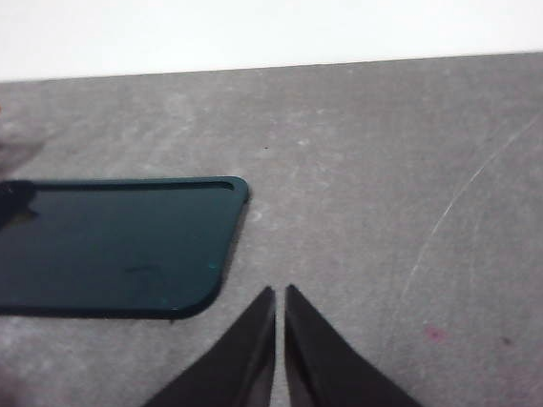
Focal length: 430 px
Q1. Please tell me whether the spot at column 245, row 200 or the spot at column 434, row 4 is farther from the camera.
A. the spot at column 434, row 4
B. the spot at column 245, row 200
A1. A. the spot at column 434, row 4

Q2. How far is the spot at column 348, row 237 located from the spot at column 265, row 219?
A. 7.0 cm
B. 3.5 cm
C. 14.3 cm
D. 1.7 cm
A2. A. 7.0 cm

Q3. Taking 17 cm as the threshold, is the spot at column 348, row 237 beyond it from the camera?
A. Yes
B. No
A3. A. Yes

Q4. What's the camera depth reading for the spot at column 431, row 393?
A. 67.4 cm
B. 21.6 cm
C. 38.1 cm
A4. B. 21.6 cm

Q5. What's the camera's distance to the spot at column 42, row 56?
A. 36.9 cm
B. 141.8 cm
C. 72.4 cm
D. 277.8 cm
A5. C. 72.4 cm

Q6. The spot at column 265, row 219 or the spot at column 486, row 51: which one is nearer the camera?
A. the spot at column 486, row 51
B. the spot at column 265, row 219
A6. B. the spot at column 265, row 219

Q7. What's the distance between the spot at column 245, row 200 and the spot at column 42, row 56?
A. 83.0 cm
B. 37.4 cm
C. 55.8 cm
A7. C. 55.8 cm

